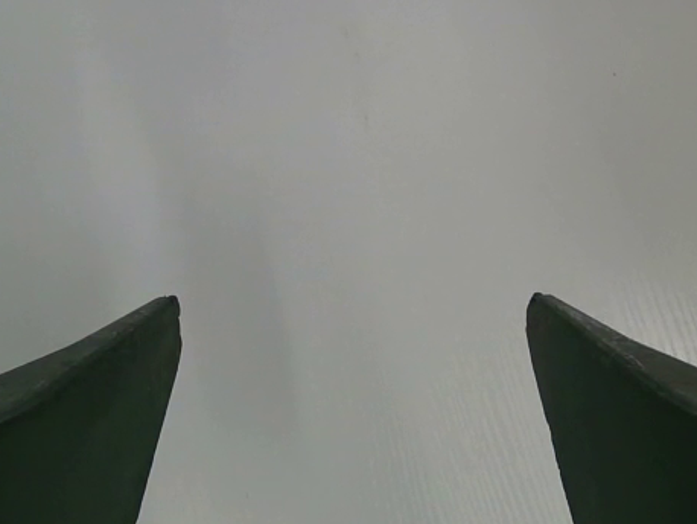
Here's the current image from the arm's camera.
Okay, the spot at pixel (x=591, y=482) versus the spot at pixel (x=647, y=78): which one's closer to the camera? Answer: The spot at pixel (x=591, y=482).
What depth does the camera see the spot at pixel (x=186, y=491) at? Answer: 31.9 cm.
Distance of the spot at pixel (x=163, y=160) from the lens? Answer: 34.9 cm.
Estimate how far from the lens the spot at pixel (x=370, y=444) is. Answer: 31.5 cm.
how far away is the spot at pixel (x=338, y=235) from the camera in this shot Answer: 33.4 cm.
